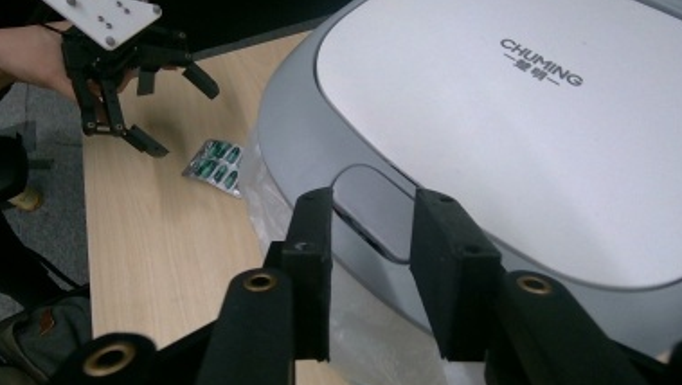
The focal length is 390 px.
| d_depth(pixel [567, 35], the grey latch panel at [376, 213]) | 1.5 inches |
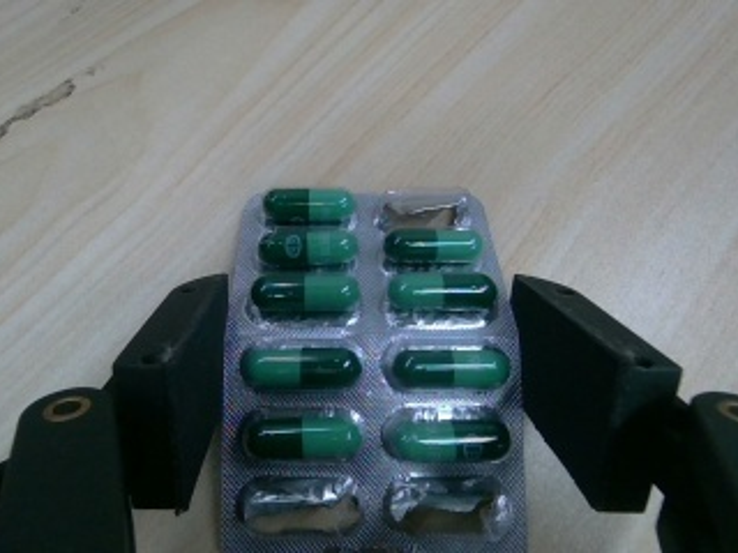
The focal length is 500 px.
| d_depth(pixel [12, 323], pixel [570, 450]) | 1.1 inches |
